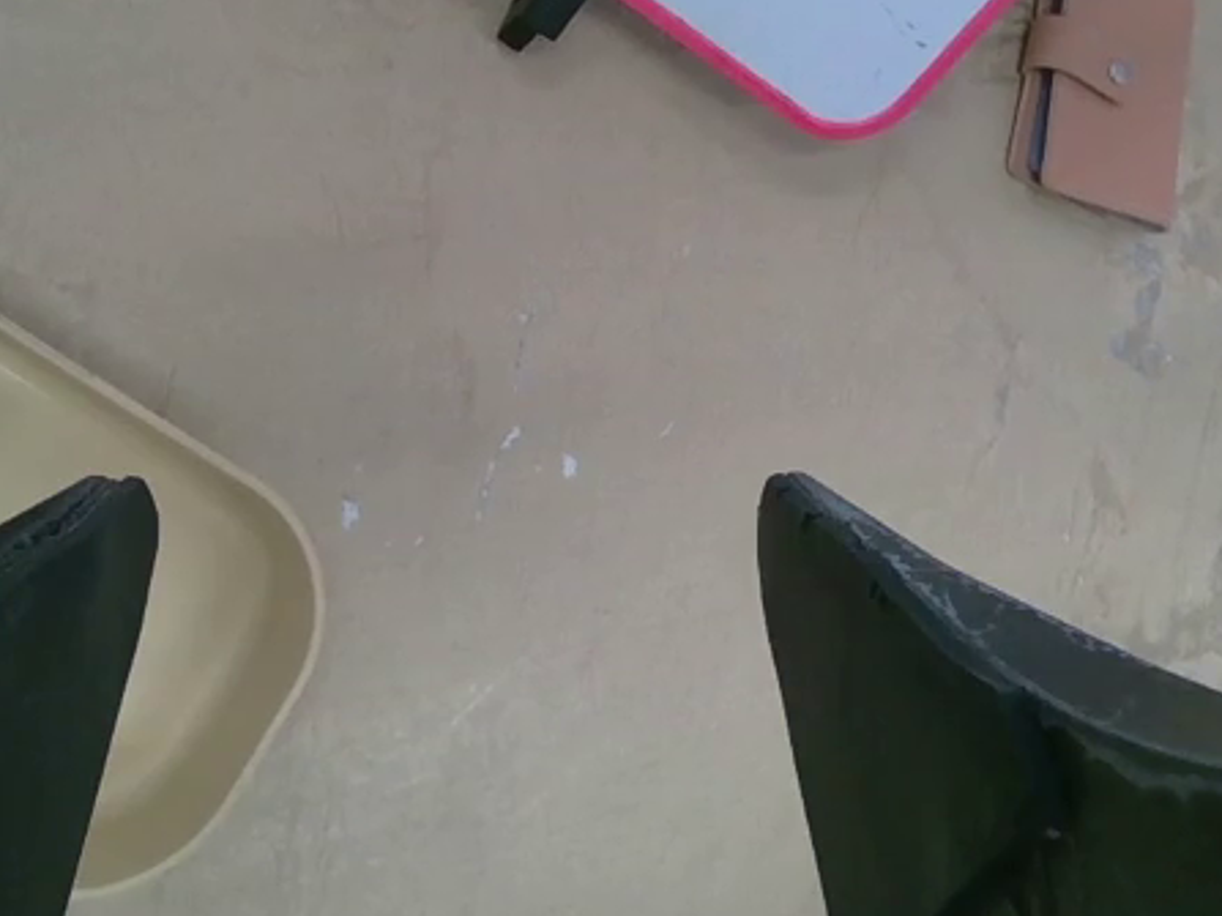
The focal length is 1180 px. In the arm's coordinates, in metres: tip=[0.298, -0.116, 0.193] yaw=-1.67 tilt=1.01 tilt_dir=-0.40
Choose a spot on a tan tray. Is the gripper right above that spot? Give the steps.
Tan tray: at (15, 427)
Going straight down, the gripper lands at: (218, 469)
Gap right in the image ≈ -0.043 m
Gap up in the image ≈ 0.010 m
Image right, in the arm's axes = (cos(yaw), sin(yaw)) = (cos(-1.67), sin(-1.67)) = (-0.099, -0.995)
Image up, in the arm's axes = (-sin(yaw), cos(yaw)) = (0.995, -0.099)
Move = gap right · image right + gap up · image up = -0.043 · (-0.099, -0.995) + 0.010 · (0.995, -0.099) = (0.014, 0.042) m
New position = tip + move = (0.298, -0.116) + (0.014, 0.042) = (0.312, -0.074) m
Distance to move = √(0.014² + 0.042²) = 0.044 m
Lined up (within 0.02 m)? 0.044 ≥ 0.02, so no
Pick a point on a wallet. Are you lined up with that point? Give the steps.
Wallet: at (1111, 39)
Going straight down, the gripper lands at: (218, 469)
Gap right in the image ≈ 0.341 m
Gap up in the image ≈ 0.163 m
Image right, in the arm's axes = (cos(yaw), sin(yaw)) = (cos(-1.67), sin(-1.67)) = (-0.099, -0.995)
Image up, in the arm's axes = (-sin(yaw), cos(yaw)) = (0.995, -0.099)
Move = gap right · image right + gap up · image up = 0.341 · (-0.099, -0.995) + 0.163 · (0.995, -0.099) = (0.128, -0.355) m
New position = tip + move = (0.298, -0.116) + (0.128, -0.355) = (0.426, -0.471) m
Distance to move = √(0.128² + (-0.355)²) = 0.377 m
Lined up (within 0.02 m)? 0.377 ≥ 0.02, so no
